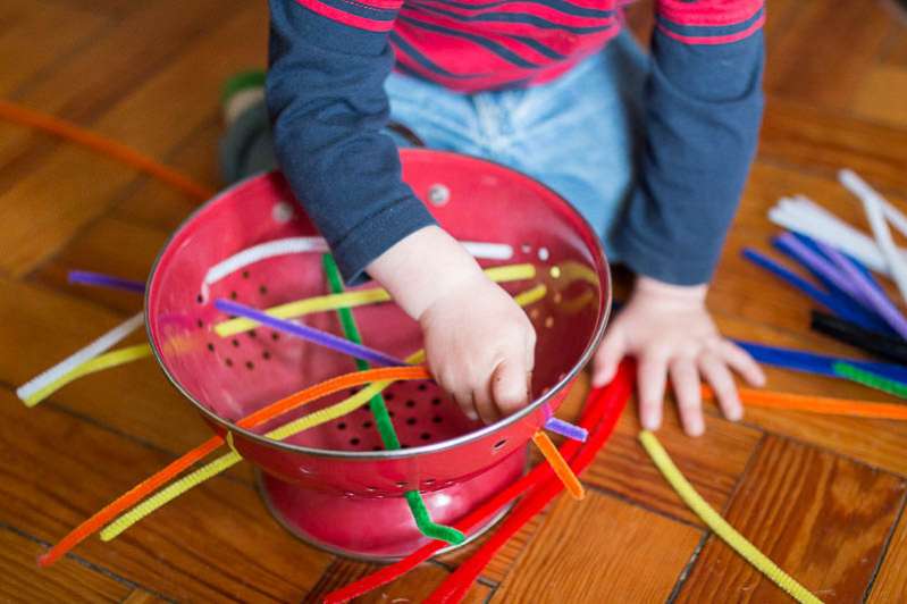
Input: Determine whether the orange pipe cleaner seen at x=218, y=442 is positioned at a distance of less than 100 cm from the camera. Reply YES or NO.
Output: YES
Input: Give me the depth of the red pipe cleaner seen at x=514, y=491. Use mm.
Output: roughly 772 mm
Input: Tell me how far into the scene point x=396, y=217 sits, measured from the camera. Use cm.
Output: roughly 72.8 cm
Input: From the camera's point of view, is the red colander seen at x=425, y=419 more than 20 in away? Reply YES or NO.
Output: YES
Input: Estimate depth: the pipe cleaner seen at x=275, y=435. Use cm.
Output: roughly 73.1 cm
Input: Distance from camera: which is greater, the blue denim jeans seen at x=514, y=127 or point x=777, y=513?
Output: the blue denim jeans seen at x=514, y=127
